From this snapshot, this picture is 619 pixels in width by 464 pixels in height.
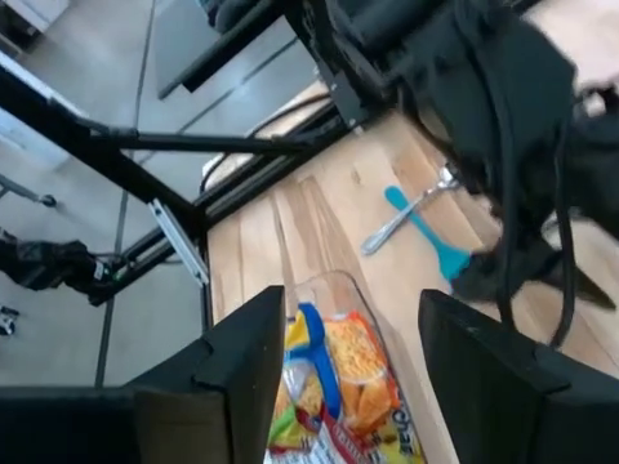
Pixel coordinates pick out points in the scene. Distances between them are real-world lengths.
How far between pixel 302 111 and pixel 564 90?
1.878 feet

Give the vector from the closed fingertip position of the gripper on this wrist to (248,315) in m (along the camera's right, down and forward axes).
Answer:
(-0.025, -0.002, -0.023)

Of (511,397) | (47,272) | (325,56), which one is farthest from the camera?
(47,272)

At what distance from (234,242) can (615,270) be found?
1.619 feet

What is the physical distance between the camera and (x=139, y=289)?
2.34 metres

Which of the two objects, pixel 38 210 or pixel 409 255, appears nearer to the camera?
pixel 409 255

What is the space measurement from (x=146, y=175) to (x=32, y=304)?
120.27 inches

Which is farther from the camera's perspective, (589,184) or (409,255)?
(409,255)

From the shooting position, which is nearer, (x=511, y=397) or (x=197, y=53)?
(x=511, y=397)

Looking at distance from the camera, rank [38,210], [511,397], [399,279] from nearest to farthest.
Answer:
1. [511,397]
2. [399,279]
3. [38,210]

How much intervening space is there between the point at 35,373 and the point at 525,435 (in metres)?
3.10

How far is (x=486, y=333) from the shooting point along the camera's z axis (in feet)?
0.25

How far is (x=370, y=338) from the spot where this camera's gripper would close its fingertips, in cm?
27.9

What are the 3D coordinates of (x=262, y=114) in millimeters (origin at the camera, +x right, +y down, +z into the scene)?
(-275, -689, 2457)

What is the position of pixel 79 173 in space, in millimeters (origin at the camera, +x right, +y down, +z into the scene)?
(-1988, -506, 3629)

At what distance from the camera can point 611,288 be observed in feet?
1.13

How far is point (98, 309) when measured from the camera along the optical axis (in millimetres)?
2474

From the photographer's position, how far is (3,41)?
523.0 cm

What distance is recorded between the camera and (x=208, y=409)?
5.3 centimetres

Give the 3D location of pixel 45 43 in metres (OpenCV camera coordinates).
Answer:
(-3.351, -2.400, 5.342)

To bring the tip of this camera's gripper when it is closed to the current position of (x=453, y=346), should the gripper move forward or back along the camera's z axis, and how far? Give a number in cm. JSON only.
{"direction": "back", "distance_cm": 2.6}

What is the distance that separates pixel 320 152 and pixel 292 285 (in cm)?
22.5

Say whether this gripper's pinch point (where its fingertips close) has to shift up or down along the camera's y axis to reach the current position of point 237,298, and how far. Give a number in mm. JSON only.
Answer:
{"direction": "down", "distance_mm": 75}

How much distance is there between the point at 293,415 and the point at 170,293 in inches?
77.70

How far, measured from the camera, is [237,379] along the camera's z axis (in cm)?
6.5

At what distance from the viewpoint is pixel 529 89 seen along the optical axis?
19.6cm

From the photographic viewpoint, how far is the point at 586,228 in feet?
1.24
